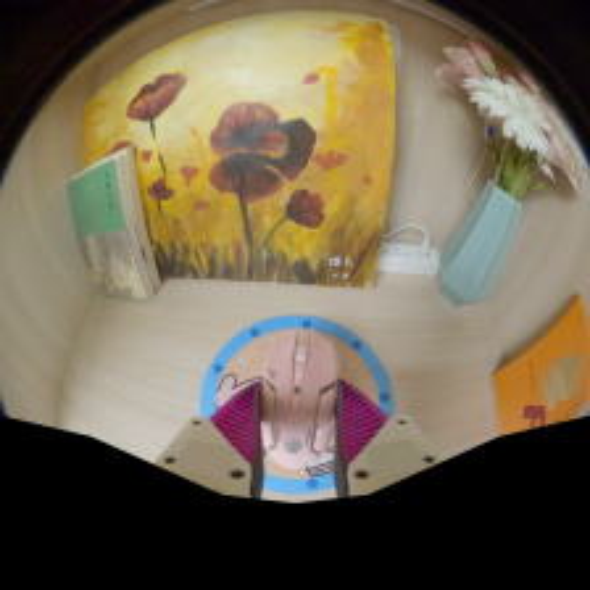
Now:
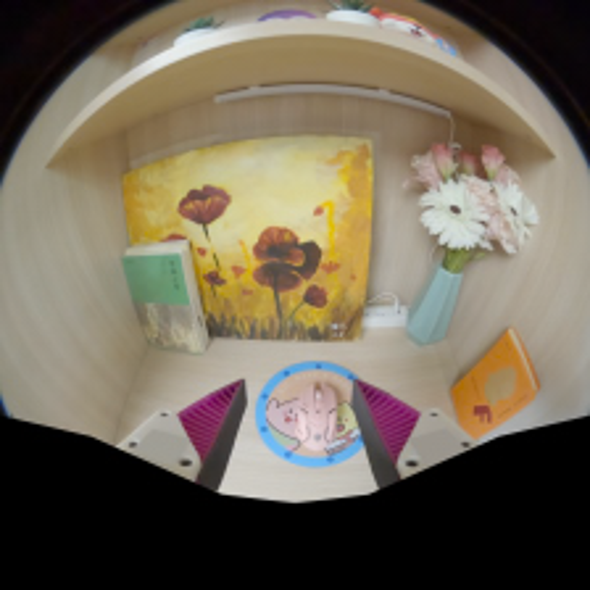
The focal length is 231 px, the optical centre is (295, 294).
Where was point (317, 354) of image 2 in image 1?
[306, 305]
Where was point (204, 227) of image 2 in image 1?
[151, 124]
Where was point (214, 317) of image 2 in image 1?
[163, 248]
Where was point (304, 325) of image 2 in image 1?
[287, 257]
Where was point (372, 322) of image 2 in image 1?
[391, 265]
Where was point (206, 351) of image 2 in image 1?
[154, 298]
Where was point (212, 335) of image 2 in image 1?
[162, 275]
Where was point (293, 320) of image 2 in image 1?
[270, 247]
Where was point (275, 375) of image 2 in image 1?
[238, 335]
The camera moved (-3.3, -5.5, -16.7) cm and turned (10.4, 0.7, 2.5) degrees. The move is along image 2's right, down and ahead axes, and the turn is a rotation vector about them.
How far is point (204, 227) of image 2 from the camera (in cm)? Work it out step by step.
Match in image 1: (151, 124)
Lens distortion: too large to triangulate
Depth by eye ≈ 38.5 cm
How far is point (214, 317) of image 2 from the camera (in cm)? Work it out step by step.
Match in image 1: (163, 248)
Lens distortion: too large to triangulate
Depth by eye ≈ 47.7 cm
